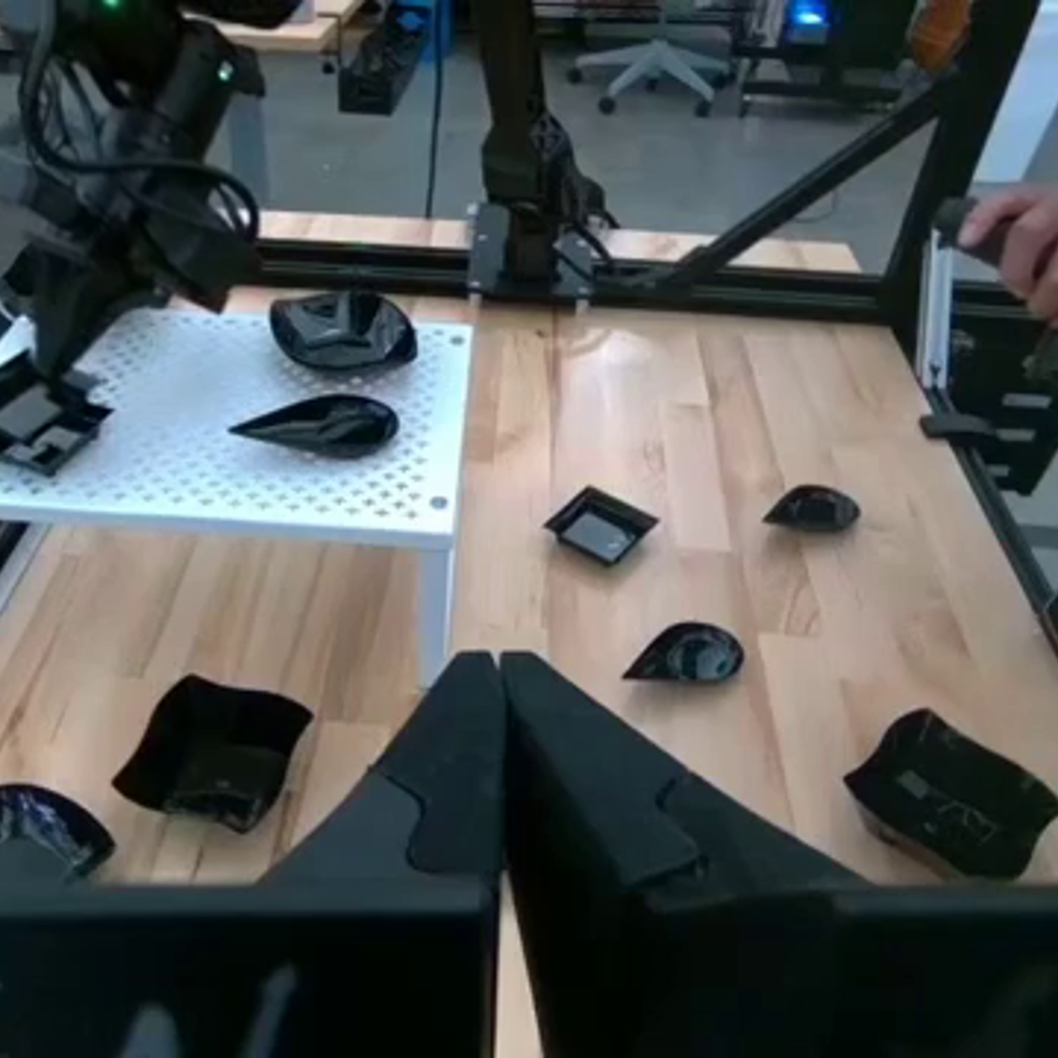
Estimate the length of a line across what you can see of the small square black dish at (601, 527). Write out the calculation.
Physical size: about 5.6 cm
Opposite edges: (565, 509), (634, 543)
Size in the image = sqrt((634 - 565)^2 + (543 - 509)^2) = 77 px
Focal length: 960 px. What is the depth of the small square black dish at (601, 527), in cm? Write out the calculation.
Distance = focal length * physical size / size in the image = 960 * 5.6 / 77 = 69.8 cm
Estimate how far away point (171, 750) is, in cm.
52.9
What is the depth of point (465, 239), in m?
1.034
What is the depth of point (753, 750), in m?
0.560
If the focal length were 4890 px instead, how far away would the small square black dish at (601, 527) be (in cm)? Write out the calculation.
Distance = focal length * physical size / size in the image = 4890 * 5.6 / 77 = 355.6 cm
